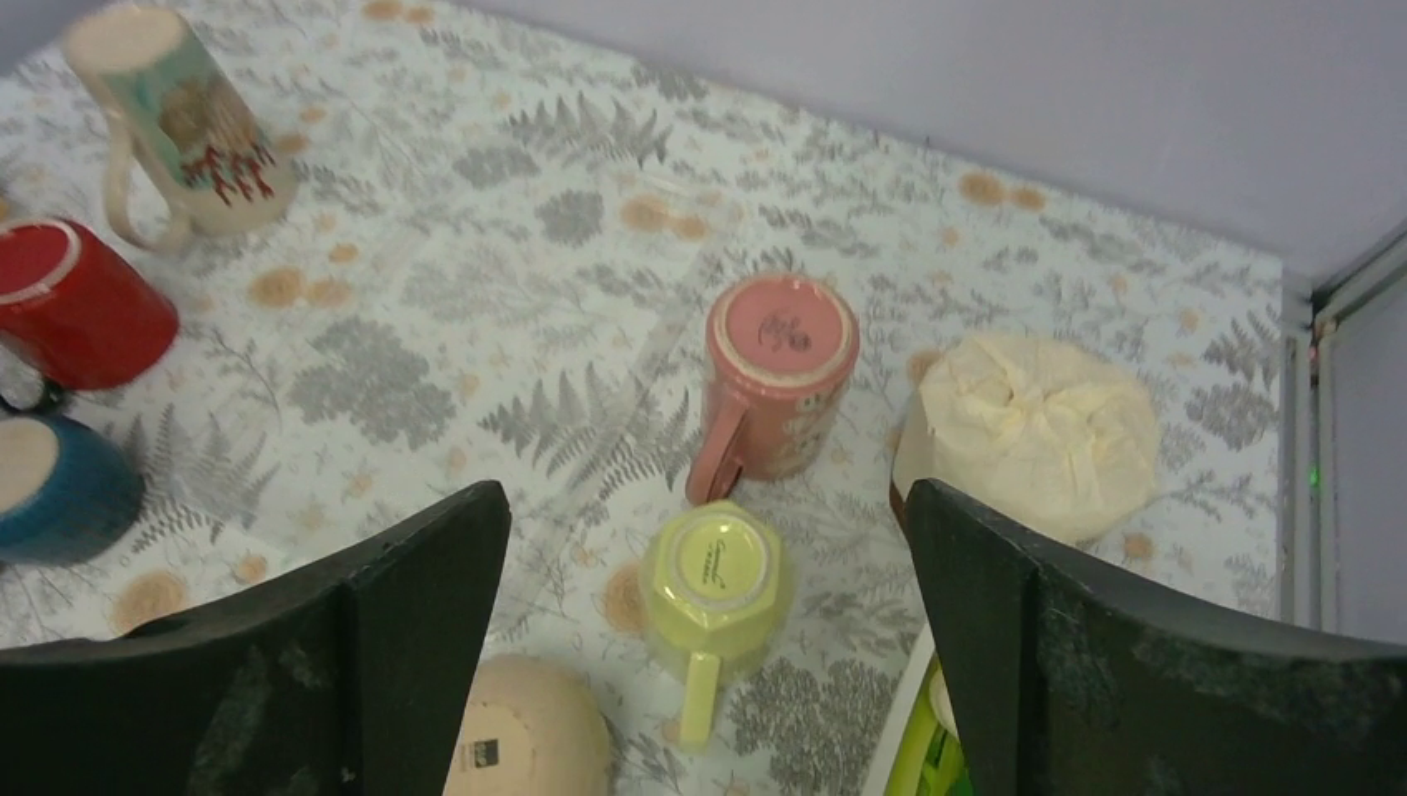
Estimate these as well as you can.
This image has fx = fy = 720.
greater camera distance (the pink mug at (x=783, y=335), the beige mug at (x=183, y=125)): beige mug
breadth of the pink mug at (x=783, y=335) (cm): 7.3
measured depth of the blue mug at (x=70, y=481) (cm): 40.1
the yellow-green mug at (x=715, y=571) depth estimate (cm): 33.5
